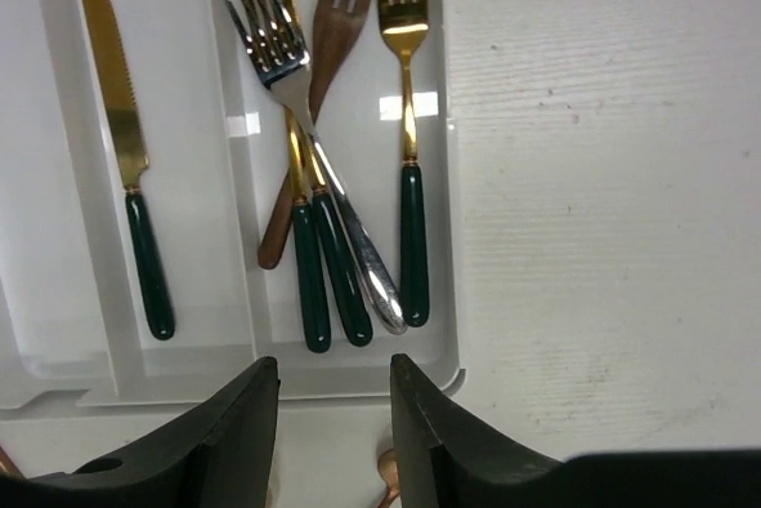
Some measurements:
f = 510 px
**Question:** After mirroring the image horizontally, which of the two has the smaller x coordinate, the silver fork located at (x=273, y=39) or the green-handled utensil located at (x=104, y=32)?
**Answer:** the silver fork

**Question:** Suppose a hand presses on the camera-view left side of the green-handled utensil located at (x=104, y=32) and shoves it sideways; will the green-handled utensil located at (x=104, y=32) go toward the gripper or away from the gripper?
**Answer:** toward the gripper

